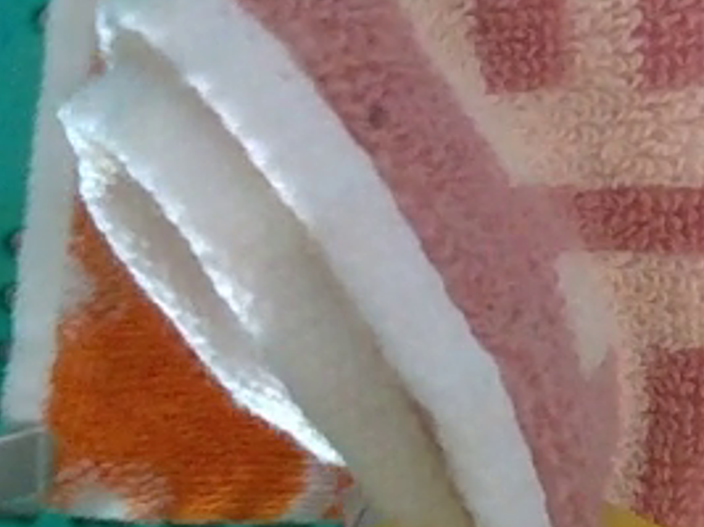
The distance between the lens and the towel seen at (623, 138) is 97 mm.
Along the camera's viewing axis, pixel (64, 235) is 152 mm out.
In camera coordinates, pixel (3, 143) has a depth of 169 mm.
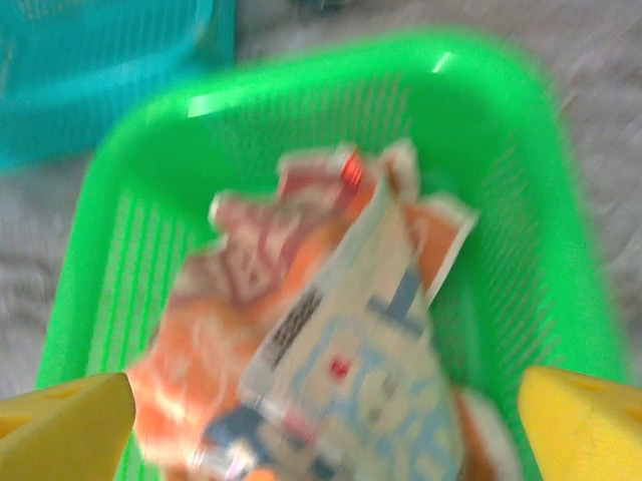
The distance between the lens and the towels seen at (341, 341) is 194 mm.
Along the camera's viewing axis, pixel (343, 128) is 262 mm out.
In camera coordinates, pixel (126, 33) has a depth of 441 mm.
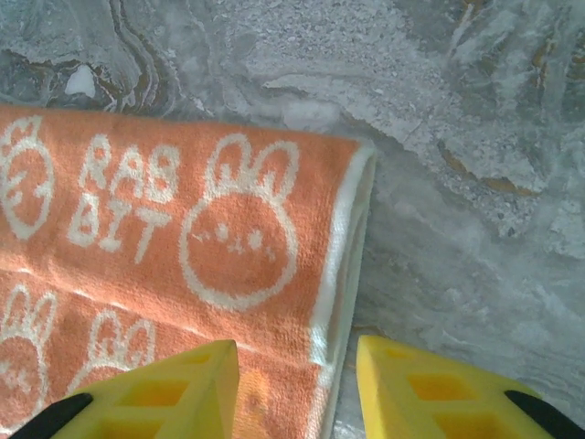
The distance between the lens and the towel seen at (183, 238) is 139 mm.
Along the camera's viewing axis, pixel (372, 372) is 77 mm out.
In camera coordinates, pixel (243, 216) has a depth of 131 mm.
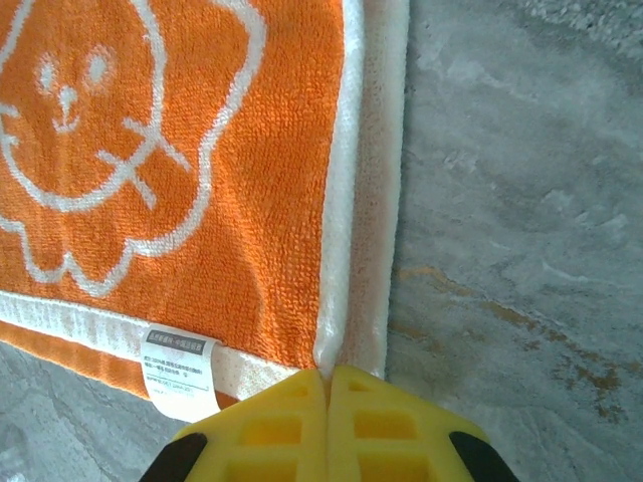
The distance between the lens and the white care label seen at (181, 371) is 120 mm.
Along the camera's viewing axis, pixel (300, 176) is 106 mm out.
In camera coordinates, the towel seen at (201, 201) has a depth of 123 mm.
